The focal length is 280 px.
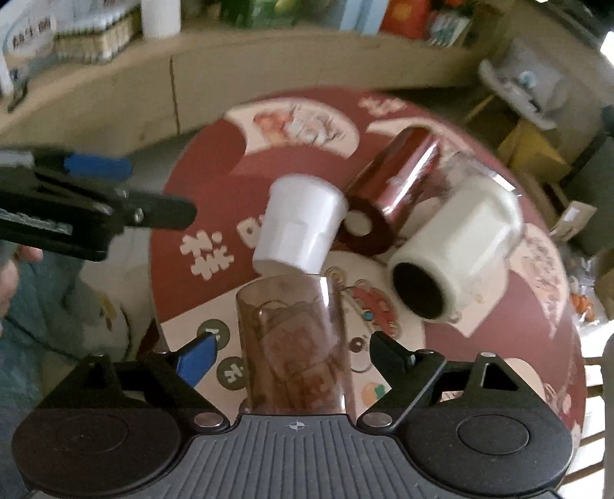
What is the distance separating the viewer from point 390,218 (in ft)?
0.668

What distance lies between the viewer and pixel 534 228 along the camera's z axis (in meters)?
0.334

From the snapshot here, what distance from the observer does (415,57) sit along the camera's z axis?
80.9cm

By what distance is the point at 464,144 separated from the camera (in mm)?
396

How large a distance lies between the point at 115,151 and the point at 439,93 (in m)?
1.613

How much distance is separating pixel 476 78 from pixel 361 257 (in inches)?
69.92

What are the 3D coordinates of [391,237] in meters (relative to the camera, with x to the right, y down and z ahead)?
(0.076, -0.024, 0.211)

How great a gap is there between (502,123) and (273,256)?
1665mm

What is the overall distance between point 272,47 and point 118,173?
1.951 feet

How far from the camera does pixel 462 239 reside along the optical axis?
0.183 m

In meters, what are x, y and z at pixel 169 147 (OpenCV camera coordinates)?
(-0.436, -0.426, 0.878)

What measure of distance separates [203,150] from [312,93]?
0.685ft

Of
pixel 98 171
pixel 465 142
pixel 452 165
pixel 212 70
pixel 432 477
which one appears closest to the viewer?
pixel 432 477

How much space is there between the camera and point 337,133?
0.331 meters

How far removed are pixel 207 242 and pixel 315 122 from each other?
0.719 ft

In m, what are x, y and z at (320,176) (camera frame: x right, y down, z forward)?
(0.029, -0.096, 0.287)

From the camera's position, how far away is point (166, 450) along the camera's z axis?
43 mm

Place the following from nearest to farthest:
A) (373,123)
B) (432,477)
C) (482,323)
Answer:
(432,477)
(482,323)
(373,123)

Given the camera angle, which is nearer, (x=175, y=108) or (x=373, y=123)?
(x=373, y=123)

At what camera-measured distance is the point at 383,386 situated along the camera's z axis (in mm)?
198

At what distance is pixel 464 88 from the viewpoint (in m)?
1.226

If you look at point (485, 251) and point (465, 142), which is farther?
point (465, 142)
